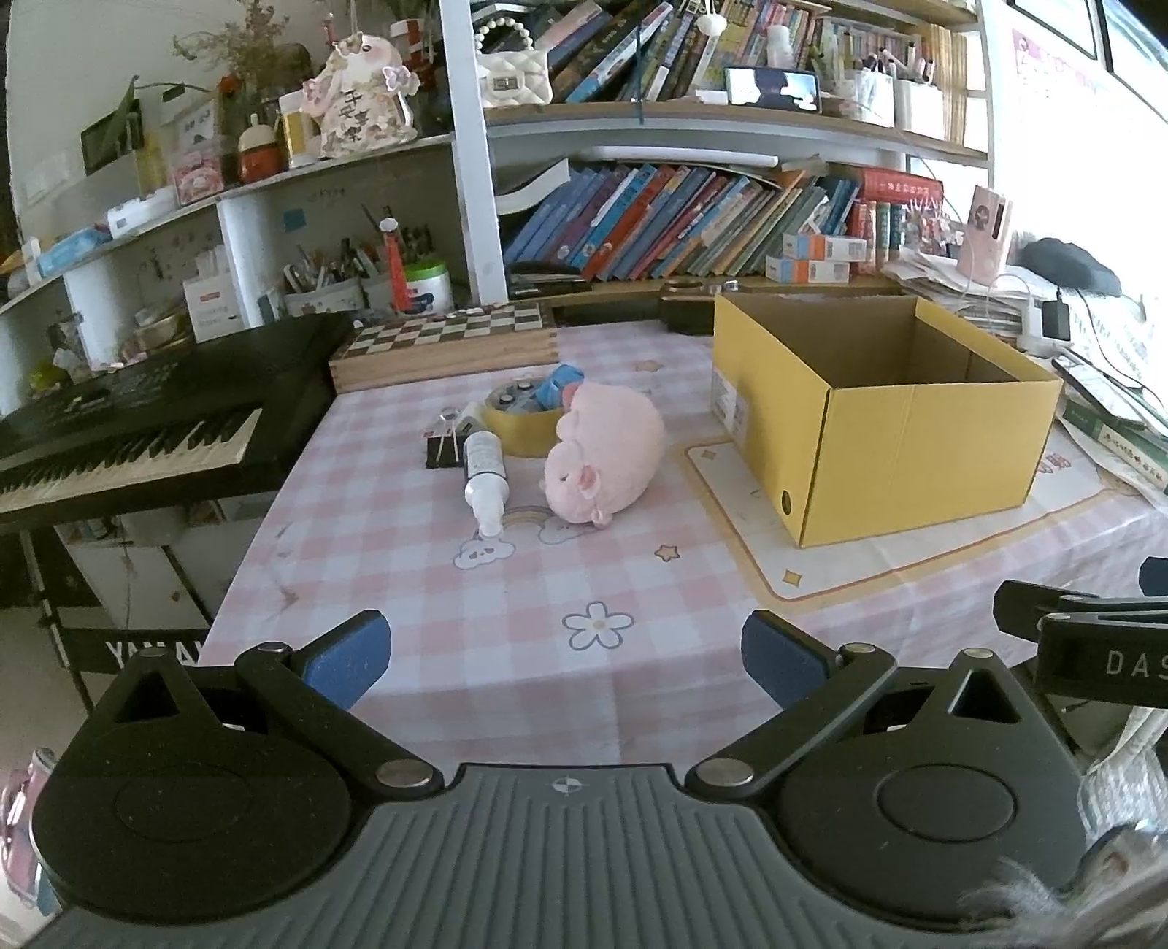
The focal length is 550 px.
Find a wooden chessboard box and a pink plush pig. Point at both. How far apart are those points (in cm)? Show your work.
Wooden chessboard box: at (445, 343), depth ~ 62.3 cm
Pink plush pig: at (602, 461), depth ~ 36.2 cm
Gap across the image ~ 22.5 cm
Depth gap = 62.3 - 36.2 = 26.1 cm
Straight-line distance = sqrt(gap across the image**2 + depth gap**2) = sqrt(22.5**2 + 26.1**2) = 34.5 cm
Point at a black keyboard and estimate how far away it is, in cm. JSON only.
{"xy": [139, 431], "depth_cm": 57.9}
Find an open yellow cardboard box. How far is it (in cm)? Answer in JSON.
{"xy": [887, 416], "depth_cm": 28.6}
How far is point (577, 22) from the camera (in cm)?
57.4
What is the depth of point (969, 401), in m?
0.28
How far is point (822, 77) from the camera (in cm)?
62.1
